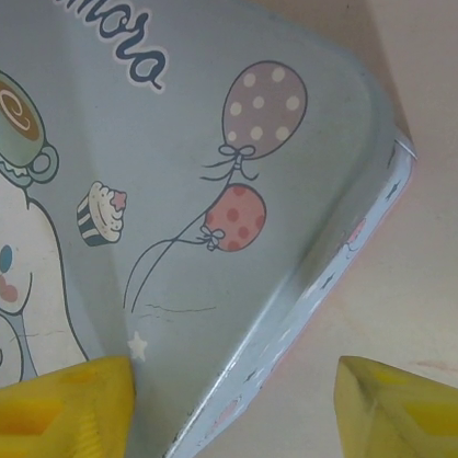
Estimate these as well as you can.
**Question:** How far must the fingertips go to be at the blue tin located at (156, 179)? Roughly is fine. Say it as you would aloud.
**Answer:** Five centimetres.

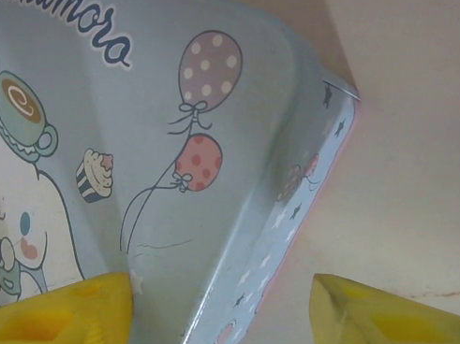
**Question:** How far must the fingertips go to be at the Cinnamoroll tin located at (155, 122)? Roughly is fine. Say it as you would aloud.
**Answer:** Five centimetres.

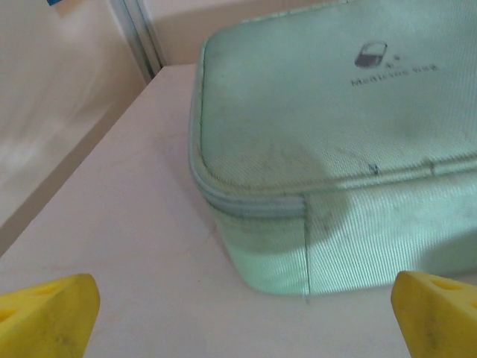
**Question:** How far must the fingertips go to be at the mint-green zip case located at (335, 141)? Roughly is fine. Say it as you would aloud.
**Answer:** Eight centimetres.

